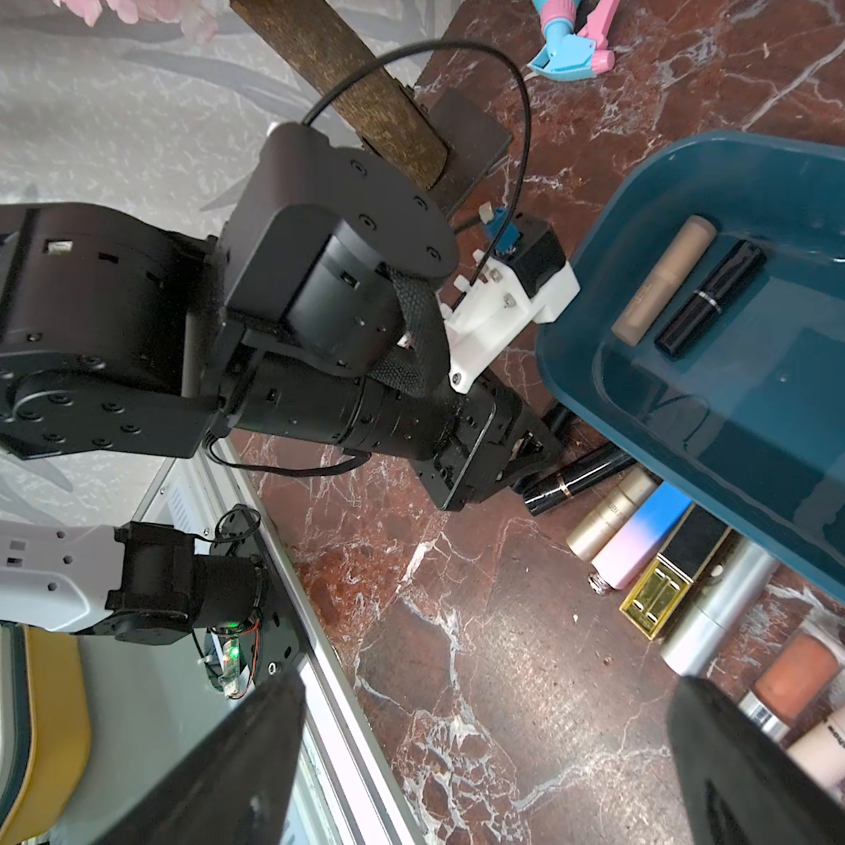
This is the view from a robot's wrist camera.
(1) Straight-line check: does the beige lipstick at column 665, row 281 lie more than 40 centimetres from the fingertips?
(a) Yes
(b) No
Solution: b
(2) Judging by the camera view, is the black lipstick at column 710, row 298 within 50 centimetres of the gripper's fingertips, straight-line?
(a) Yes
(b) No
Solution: a
